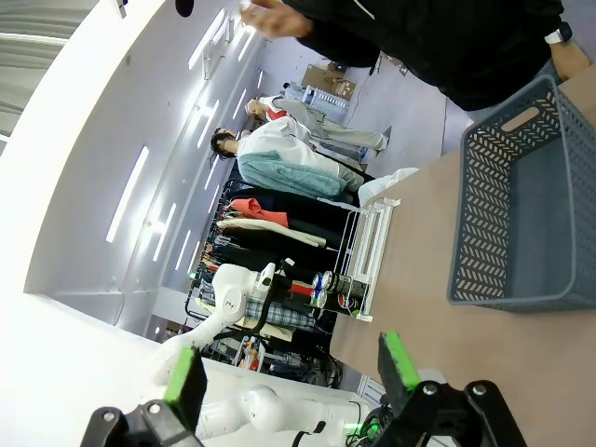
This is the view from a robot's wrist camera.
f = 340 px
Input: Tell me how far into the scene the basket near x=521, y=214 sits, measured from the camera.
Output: around 0.458 meters
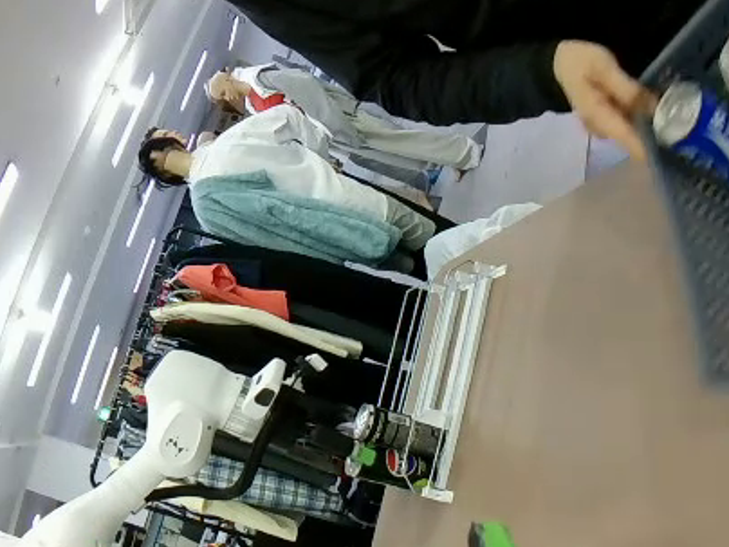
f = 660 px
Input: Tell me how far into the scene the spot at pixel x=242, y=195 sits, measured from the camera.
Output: around 1.840 meters
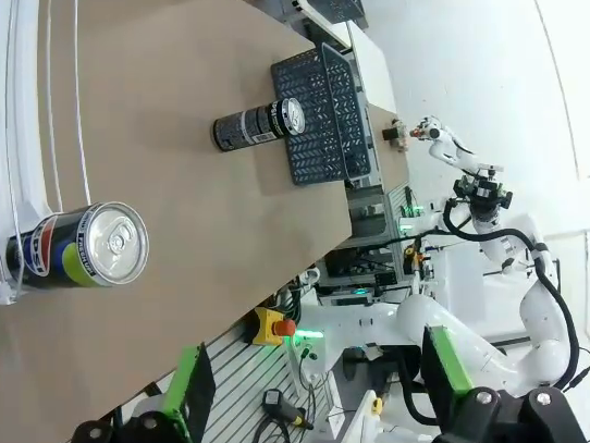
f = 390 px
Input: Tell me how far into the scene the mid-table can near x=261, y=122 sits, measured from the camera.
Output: around 0.559 meters
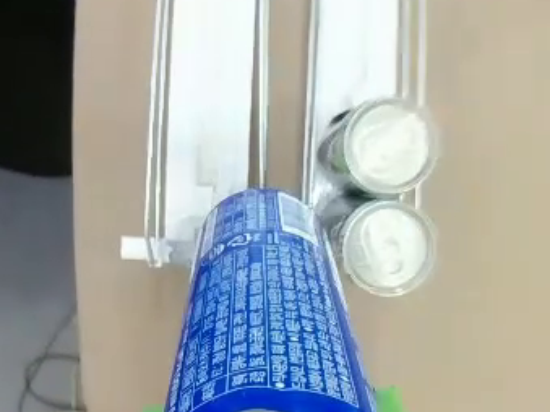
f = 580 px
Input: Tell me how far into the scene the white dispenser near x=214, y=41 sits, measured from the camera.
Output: around 0.456 meters
